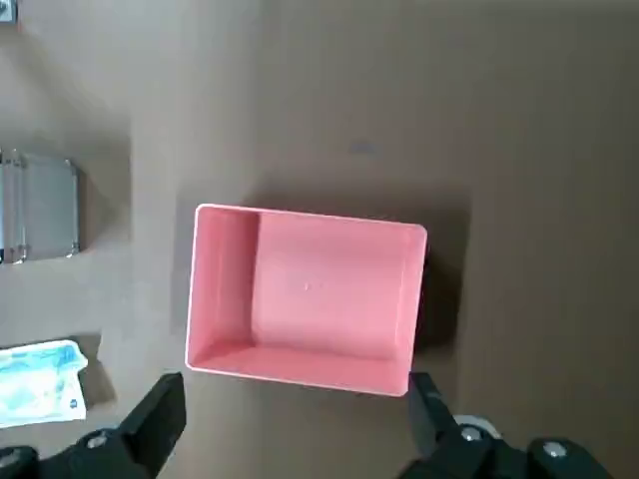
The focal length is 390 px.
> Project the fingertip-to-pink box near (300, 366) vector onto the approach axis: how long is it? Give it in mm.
406
